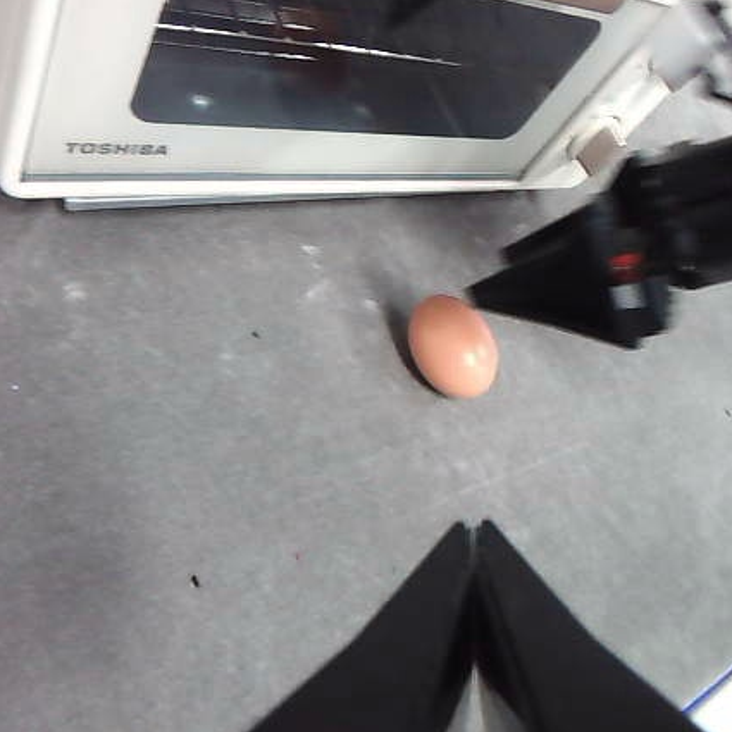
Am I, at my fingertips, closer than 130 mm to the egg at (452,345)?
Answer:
no
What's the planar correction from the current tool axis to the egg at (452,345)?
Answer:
left 13 mm; down 66 mm
